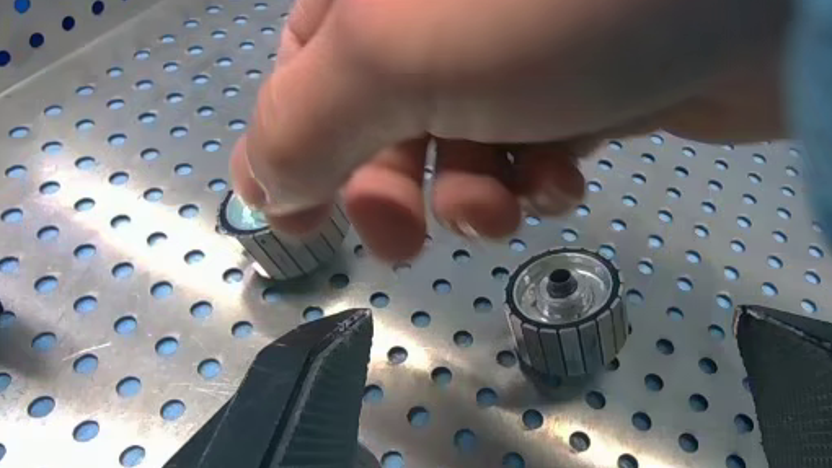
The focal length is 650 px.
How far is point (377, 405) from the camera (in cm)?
19.5
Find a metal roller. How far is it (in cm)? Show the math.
Pixel: (566, 313)
Edges: (557, 250), (576, 376)
Apparent size = √((576 - 557)² + (376 - 250)²) = 127 px
True size ≈ 4.1 cm
Depth = focal length × true size / apparent size = 650 × 4.1 / 127 = 21.0 cm
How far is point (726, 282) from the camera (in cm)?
24.8
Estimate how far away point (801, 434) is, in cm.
8.4
